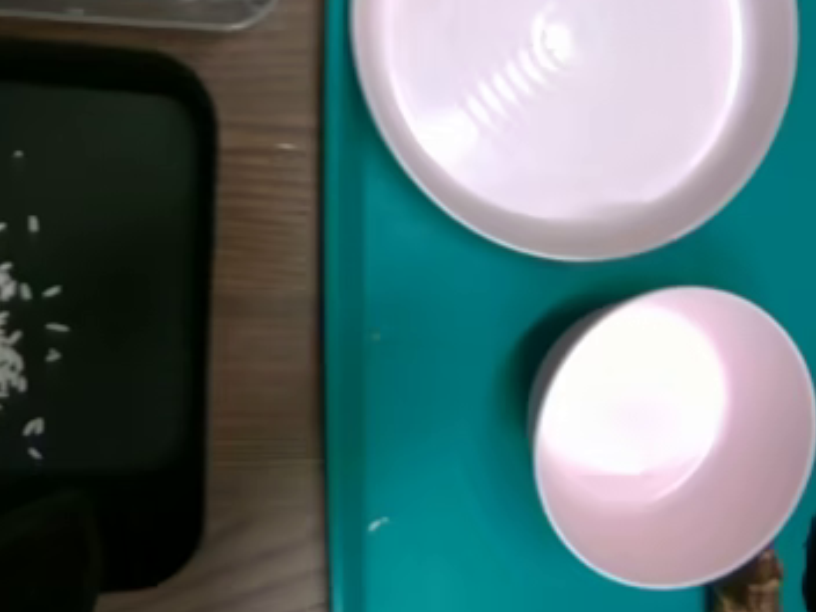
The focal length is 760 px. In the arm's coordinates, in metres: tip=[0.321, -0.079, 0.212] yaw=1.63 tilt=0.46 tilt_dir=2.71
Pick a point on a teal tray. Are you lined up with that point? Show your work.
Teal tray: at (467, 601)
Where the gripper would land: (333, 320)
Gap right in the image ≈ 0.059 m
Gap up in the image ≈ -0.126 m
Image right, in the arm's axes = (cos(yaw), sin(yaw)) = (cos(1.63), sin(1.63)) = (-0.059, 0.998)
Image up, in the arm's axes = (-sin(yaw), cos(yaw)) = (-0.998, -0.059)
Move = gap right × image right + gap up × image up = 0.059 × (-0.059, 0.998) + (-0.126) × (-0.998, -0.059) = (0.122, 0.066) m
Target = tip + move = (0.321, -0.079) + (0.122, 0.066) = (0.443, -0.013) m
Length of the move = √(0.122² + 0.066²) = 0.139 m
Lined up (within 0.02 m)? 0.139 ≥ 0.02, so no
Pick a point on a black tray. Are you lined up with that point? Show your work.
Black tray: at (100, 112)
Where the gripper would land: (333, 320)
Gap right in the image ≈ -0.086 m
Gap up in the image ≈ 0.078 m
Image right, in the arm's axes = (cos(yaw), sin(yaw)) = (cos(1.63), sin(1.63)) = (-0.059, 0.998)
Image up, in the arm's axes = (-sin(yaw), cos(yaw)) = (-0.998, -0.059)
Move = gap right × image right + gap up × image up = -0.086 × (-0.059, 0.998) + 0.078 × (-0.998, -0.059) = (-0.073, -0.090) m
Target = tip + move = (0.321, -0.079) + (-0.073, -0.090) = (0.248, -0.169) m
Length of the move = √((-0.073)² + (-0.090)²) = 0.116 m
Lined up (within 0.02 m)? 0.116 ≥ 0.02, so no
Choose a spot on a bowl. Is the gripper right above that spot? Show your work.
Bowl: at (673, 392)
Where the gripper would land: (333, 320)
Gap right in the image ≈ 0.150 m
Gap up in the image ≈ -0.036 m
Image right, in the arm's axes = (cos(yaw), sin(yaw)) = (cos(1.63), sin(1.63)) = (-0.059, 0.998)
Image up, in the arm's axes = (-sin(yaw), cos(yaw)) = (-0.998, -0.059)
Move = gap right × image right + gap up × image up = 0.150 × (-0.059, 0.998) + (-0.036) × (-0.998, -0.059) = (0.027, 0.152) m
Target = tip + move = (0.321, -0.079) + (0.027, 0.152) = (0.348, 0.073) m
Length of the move = √(0.027² + 0.152²) = 0.154 m
Lined up (within 0.02 m)? 0.154 ≥ 0.02, so no
